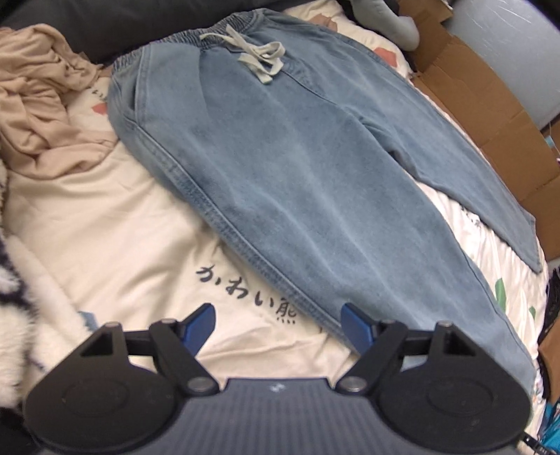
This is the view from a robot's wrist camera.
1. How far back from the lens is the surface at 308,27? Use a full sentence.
The camera sees the surface at 308,27 at a depth of 15.4 inches.
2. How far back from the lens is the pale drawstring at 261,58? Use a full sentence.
The camera sees the pale drawstring at 261,58 at a depth of 12.0 inches.
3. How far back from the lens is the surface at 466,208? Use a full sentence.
The camera sees the surface at 466,208 at a depth of 14.6 inches.
